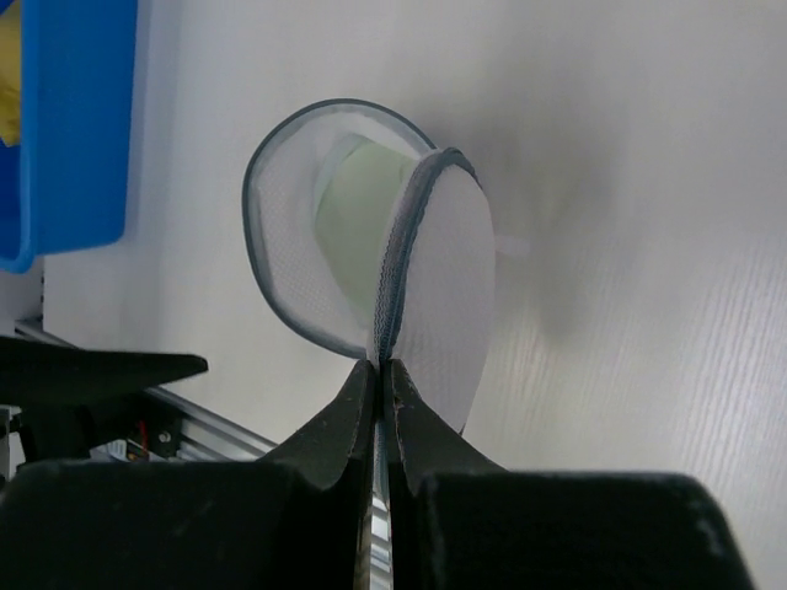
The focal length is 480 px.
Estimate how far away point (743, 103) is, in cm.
30.4
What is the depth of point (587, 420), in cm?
37.0
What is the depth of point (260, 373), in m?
0.528
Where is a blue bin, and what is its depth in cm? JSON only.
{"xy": [64, 177], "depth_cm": 52.4}
